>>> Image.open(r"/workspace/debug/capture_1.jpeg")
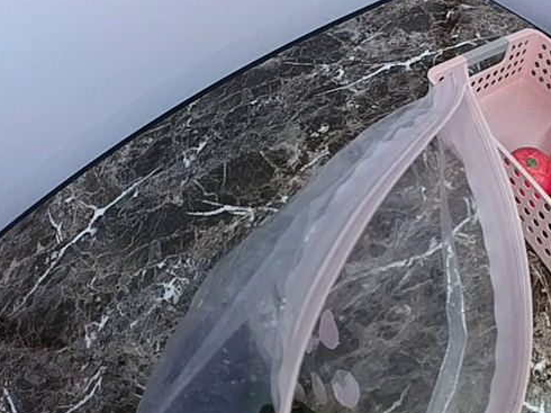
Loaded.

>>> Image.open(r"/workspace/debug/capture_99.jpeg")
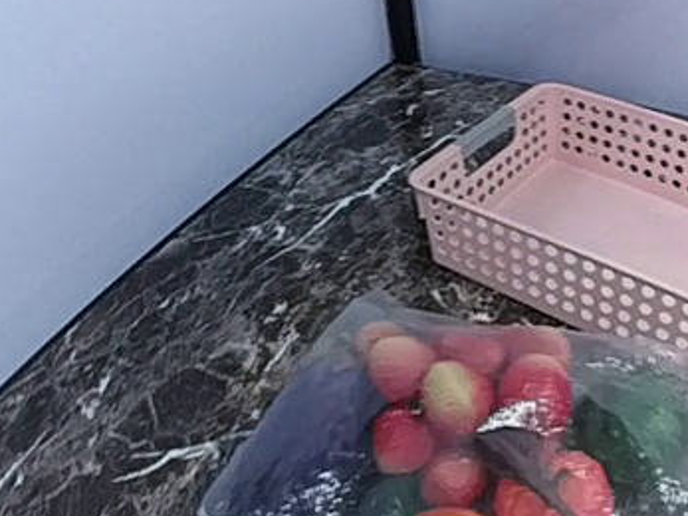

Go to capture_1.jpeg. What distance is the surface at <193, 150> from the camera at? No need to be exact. Around 0.49 metres.
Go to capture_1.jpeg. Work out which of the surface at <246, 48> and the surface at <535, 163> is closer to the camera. The surface at <535, 163> is closer to the camera.
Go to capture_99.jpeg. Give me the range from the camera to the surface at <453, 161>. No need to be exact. The camera is 0.55 metres from the surface at <453, 161>.
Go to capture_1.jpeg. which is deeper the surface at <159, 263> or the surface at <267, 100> The surface at <267, 100> is further.
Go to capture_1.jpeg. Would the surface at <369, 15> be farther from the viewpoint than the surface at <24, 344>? Yes
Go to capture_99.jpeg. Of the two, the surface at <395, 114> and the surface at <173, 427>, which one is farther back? My answer is the surface at <395, 114>.
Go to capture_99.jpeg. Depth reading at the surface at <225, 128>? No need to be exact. Looks like 0.73 metres.
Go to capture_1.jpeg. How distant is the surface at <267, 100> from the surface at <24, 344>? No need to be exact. My estimate is 0.46 metres.
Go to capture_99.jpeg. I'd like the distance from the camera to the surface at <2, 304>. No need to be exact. Close to 0.56 metres.
